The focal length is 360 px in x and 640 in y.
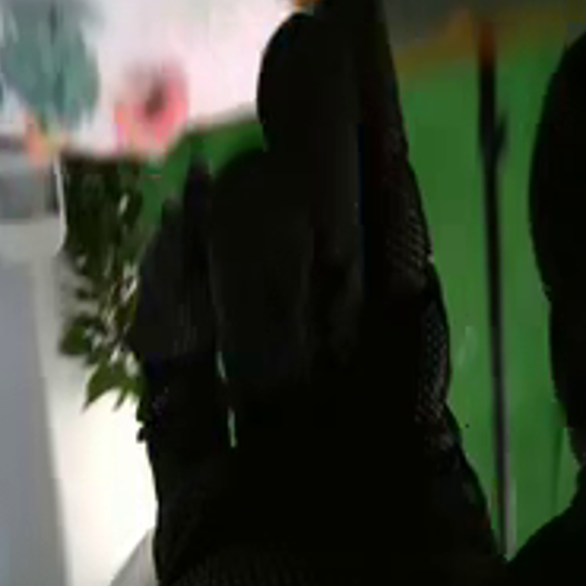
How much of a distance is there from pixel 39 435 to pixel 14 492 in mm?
318

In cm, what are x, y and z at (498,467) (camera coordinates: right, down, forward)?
(26.9, 12.8, 45.1)

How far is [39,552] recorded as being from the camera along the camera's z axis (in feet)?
8.995

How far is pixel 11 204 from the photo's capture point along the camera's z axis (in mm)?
2429

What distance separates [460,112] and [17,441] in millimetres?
3101

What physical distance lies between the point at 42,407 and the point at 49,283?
493mm

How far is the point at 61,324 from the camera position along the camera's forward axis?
9.025ft

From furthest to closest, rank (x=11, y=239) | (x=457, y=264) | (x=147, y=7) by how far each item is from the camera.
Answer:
(x=11, y=239) → (x=457, y=264) → (x=147, y=7)

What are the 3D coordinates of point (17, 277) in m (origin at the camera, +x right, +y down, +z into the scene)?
(-1.895, -0.065, 2.581)

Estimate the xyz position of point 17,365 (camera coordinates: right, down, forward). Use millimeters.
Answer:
(-1928, 285, 2637)

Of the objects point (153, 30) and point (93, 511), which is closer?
point (153, 30)

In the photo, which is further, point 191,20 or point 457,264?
point 457,264

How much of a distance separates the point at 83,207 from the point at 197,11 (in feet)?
9.777

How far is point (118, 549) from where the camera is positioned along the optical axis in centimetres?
324.7

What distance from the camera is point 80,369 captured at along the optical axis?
2888 millimetres

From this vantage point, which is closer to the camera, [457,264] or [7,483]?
[457,264]

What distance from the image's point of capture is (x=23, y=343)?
262.0cm

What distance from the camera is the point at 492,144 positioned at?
41.5cm

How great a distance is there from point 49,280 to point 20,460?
2.471 ft

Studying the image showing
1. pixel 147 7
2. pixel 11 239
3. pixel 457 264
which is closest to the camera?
pixel 147 7

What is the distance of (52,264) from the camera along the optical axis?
2687 mm

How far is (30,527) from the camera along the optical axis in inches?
107.59

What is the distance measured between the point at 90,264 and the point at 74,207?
26.3cm
